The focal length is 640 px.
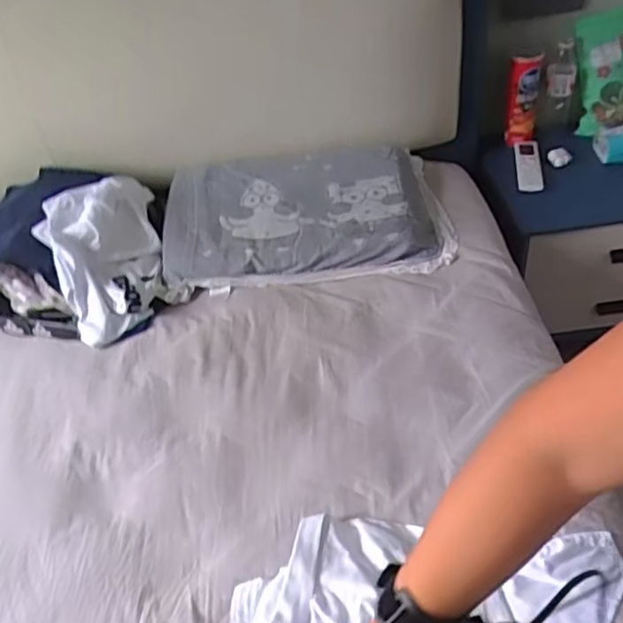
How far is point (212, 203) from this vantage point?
1305 millimetres

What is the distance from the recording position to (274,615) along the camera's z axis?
72.1 centimetres

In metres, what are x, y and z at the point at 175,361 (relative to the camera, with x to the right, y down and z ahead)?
(-0.232, 0.085, 1.091)

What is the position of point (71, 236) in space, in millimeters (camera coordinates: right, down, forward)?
(-441, -137, 1173)

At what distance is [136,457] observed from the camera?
0.966 m

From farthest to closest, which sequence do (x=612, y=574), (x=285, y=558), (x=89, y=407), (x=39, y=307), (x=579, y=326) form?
(x=579, y=326)
(x=39, y=307)
(x=89, y=407)
(x=285, y=558)
(x=612, y=574)

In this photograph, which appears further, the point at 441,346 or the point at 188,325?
the point at 188,325

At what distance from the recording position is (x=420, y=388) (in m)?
0.983

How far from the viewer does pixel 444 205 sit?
1.287 m

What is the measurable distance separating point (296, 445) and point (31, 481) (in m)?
0.391

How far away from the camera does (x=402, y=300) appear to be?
113.4 cm

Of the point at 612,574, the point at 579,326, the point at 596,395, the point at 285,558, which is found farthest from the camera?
the point at 579,326

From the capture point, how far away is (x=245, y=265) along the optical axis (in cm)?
120.8

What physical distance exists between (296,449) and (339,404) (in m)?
0.108

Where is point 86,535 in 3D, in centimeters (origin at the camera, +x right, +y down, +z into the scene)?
(-30.9, 30.8, 87.6)

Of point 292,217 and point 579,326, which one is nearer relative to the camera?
point 292,217

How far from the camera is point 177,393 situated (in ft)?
3.413

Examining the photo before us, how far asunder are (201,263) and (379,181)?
383mm

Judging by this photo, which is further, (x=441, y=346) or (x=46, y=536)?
(x=441, y=346)

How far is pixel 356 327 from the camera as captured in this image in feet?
3.622

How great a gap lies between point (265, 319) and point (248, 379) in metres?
0.141

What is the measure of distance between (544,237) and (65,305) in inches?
36.62

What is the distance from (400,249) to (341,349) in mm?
236
